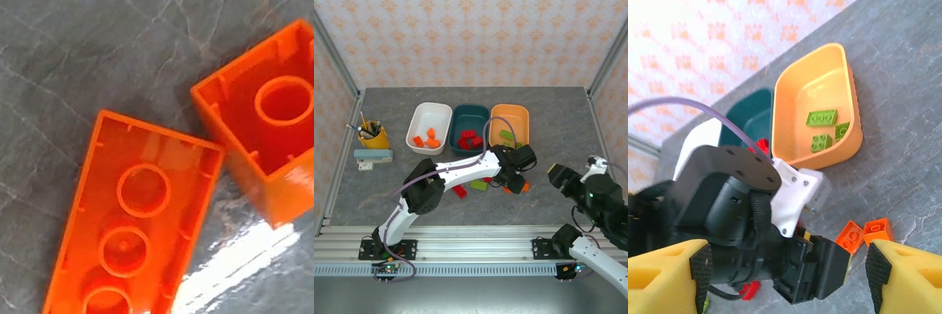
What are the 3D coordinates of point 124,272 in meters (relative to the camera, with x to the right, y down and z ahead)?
(-0.008, 0.028, 0.122)

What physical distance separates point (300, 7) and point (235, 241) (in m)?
0.064

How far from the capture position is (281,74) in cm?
12.7

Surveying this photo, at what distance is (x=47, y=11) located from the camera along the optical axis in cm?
12.4

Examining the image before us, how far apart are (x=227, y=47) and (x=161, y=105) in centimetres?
2.2

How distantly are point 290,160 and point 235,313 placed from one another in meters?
0.058

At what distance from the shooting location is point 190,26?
130 mm

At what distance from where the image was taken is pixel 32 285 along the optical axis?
13.2 cm

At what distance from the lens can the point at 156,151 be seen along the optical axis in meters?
0.124

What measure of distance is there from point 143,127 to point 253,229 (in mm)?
46

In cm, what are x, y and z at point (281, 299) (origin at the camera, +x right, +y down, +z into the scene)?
(3.6, 4.1, 14.4)

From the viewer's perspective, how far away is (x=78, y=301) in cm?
12.8

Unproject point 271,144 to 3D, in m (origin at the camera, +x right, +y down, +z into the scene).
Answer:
(0.026, -0.003, 0.116)

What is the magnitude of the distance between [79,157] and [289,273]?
0.068 m

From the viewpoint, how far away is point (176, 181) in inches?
5.00

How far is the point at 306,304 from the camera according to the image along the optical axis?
14.6 centimetres

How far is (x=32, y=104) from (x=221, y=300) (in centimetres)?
7.5

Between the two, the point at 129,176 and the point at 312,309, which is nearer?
the point at 129,176

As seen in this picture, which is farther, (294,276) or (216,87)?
(294,276)

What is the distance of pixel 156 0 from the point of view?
0.128m

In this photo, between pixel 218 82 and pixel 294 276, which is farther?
pixel 294 276
